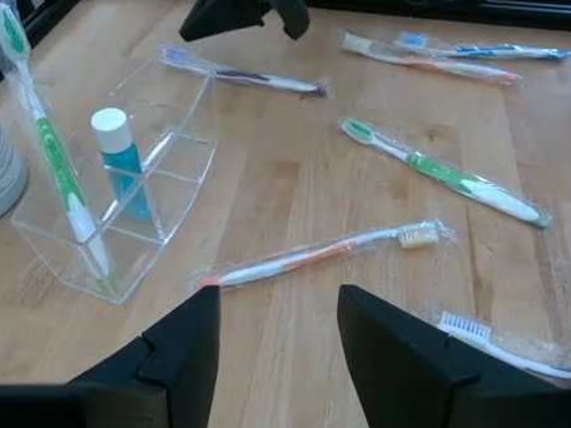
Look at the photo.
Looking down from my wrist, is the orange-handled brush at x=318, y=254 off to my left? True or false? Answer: False
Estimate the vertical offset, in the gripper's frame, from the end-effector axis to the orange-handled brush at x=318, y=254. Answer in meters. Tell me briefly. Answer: It's 0.065 m down.
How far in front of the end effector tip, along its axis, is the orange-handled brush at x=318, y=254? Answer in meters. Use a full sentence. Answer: The orange-handled brush at x=318, y=254 lies ahead of the gripper tips, along the gripper axis, by 0.178 m.
